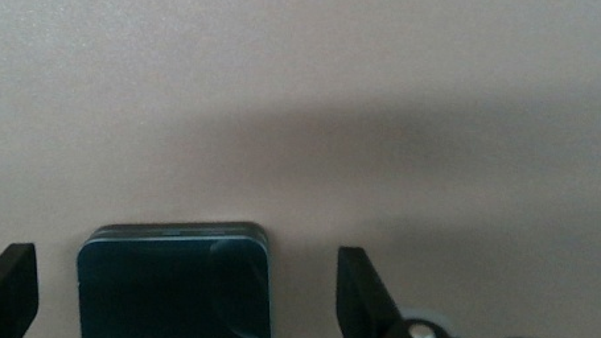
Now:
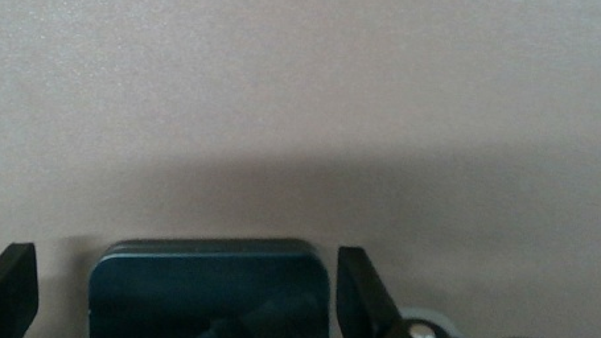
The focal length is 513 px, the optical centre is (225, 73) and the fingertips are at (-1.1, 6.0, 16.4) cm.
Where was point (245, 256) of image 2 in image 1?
[219, 240]
